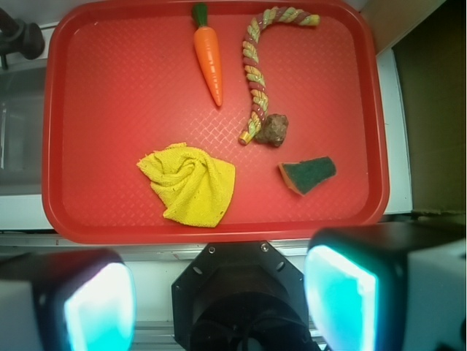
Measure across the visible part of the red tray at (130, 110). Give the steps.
Physical size ≈ 41.7 cm
Opposite edges: (44, 122), (382, 122)
Apparent size = 382 − 44 = 338 px
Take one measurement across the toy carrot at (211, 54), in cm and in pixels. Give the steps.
Physical size ≈ 2.7 cm
Opposite edges: (197, 56), (219, 53)
Apparent size = √((219 − 197)² + (56 − 53)²) = 22 px
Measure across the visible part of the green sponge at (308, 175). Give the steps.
Physical size ≈ 3.3 cm
Opposite edges: (306, 160), (311, 190)
Apparent size = √((311 − 306)² + (190 − 160)²) = 30 px
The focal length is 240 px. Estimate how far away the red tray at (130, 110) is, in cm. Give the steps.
Distance from the camera = focal length × physical size / apparent size = 240 × 41.7 / 338 = 29.6 cm
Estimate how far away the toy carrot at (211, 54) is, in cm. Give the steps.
Distance from the camera = focal length × physical size / apparent size = 240 × 2.7 / 22 = 29.5 cm
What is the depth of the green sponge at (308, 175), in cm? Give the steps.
Distance from the camera = focal length × physical size / apparent size = 240 × 3.3 / 30 = 26.4 cm
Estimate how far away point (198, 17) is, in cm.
29.2
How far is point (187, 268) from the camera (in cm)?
27.1
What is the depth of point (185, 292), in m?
0.26
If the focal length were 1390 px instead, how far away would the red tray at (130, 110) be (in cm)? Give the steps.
Distance from the camera = focal length × physical size / apparent size = 1390 × 41.7 / 338 = 171.5 cm
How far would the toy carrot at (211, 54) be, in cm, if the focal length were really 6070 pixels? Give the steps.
Distance from the camera = focal length × physical size / apparent size = 6070 × 2.7 / 22 = 745.0 cm
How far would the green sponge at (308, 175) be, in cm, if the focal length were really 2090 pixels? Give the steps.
Distance from the camera = focal length × physical size / apparent size = 2090 × 3.3 / 30 = 229.9 cm
